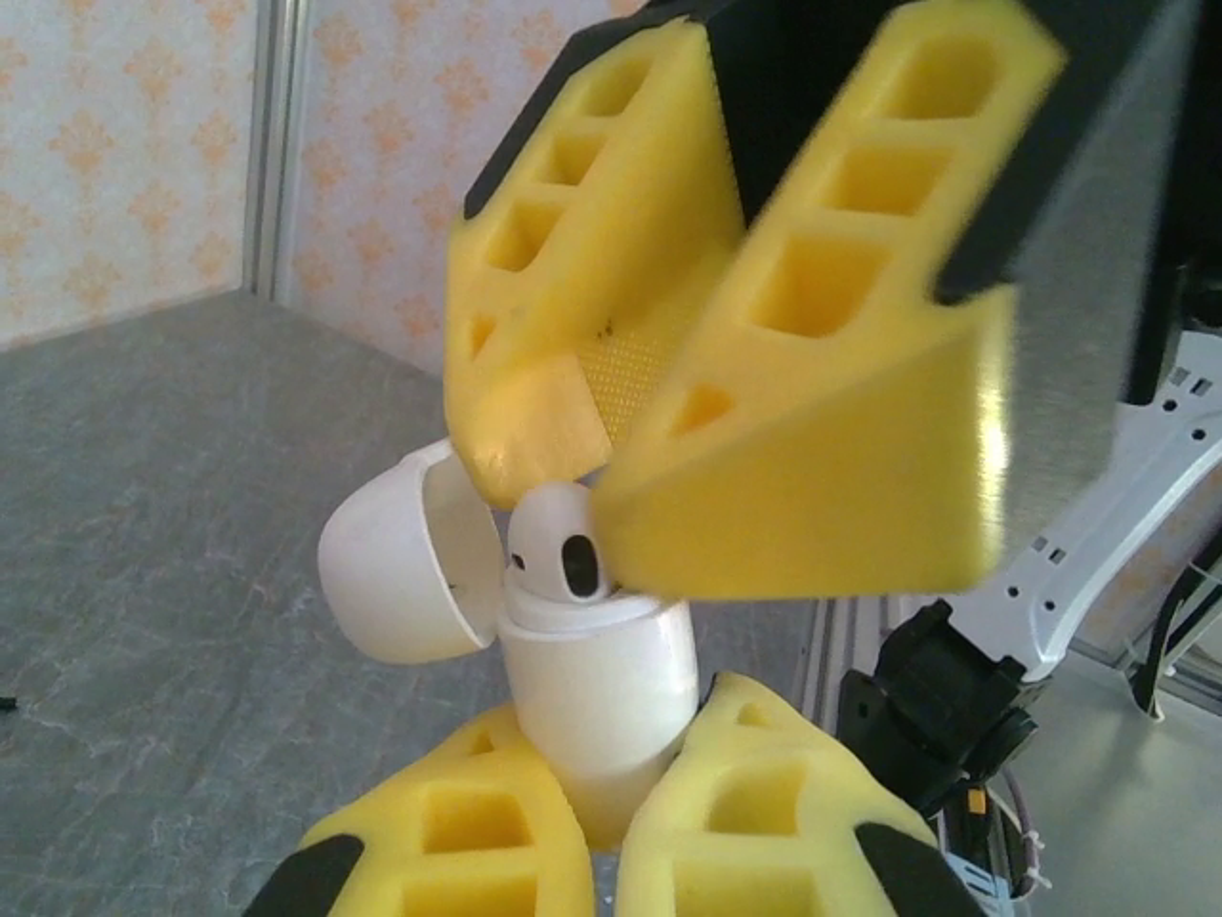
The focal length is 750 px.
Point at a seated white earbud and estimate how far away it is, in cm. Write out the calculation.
Location: (554, 549)
Opposite edges: (537, 488), (568, 602)
Size in the image = sqrt((568 - 537)^2 + (602 - 488)^2) = 118 px
True size: about 1.2 cm
Distance = focal length * true size / size in the image = 750 * 1.2 / 118 = 7.6 cm
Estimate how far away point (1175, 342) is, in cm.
11.1
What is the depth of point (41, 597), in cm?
43.9
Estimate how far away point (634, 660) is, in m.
0.073
